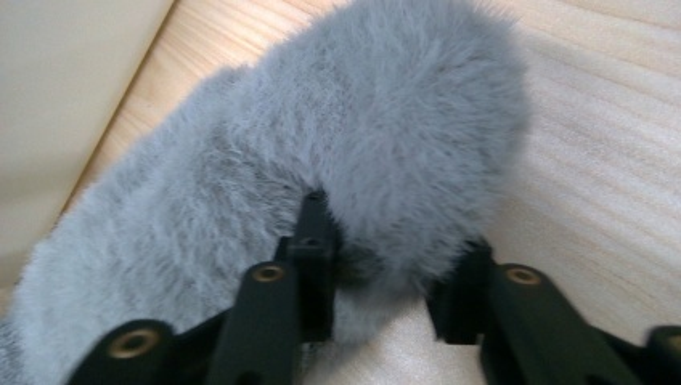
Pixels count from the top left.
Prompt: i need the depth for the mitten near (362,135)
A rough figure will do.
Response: 9 centimetres

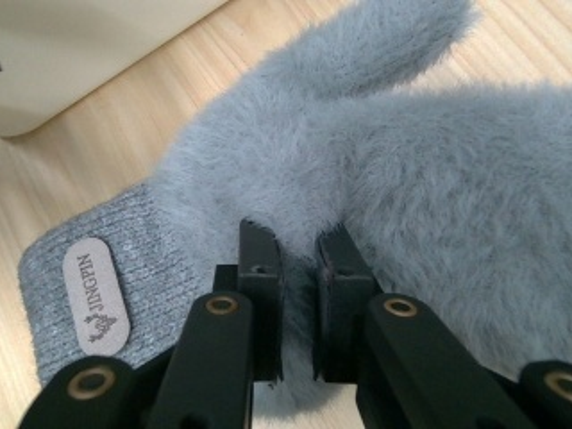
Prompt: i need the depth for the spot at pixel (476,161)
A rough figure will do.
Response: 11 centimetres

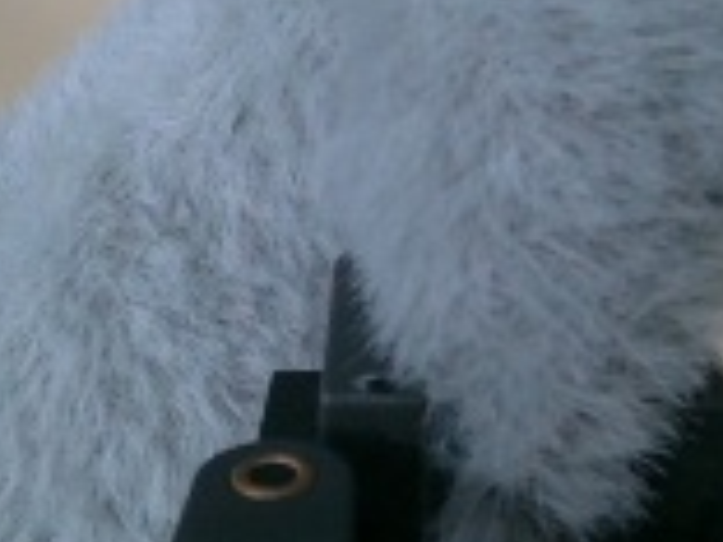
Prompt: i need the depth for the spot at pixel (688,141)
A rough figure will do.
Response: 8 centimetres

